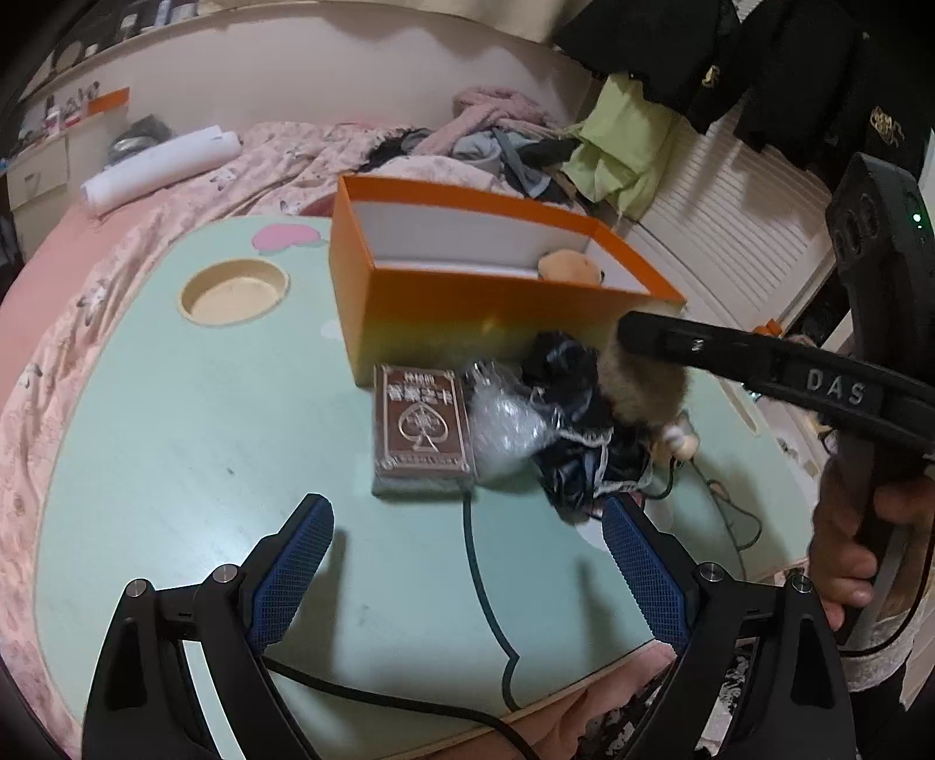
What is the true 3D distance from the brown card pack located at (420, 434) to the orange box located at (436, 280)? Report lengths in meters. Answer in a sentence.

From the brown card pack located at (420, 434) to the orange box located at (436, 280) it is 0.061 meters.

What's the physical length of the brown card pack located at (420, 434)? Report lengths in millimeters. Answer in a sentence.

In real life, the brown card pack located at (420, 434) is about 52 millimeters long.

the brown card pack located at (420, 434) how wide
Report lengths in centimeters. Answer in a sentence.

Measured across, the brown card pack located at (420, 434) comes to 3.7 centimeters.

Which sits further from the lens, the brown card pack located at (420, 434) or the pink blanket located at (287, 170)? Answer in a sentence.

For the pink blanket located at (287, 170) versus the brown card pack located at (420, 434), the deeper object is the pink blanket.

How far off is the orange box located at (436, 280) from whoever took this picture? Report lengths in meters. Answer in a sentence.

The orange box located at (436, 280) sits 0.140 meters from the camera.

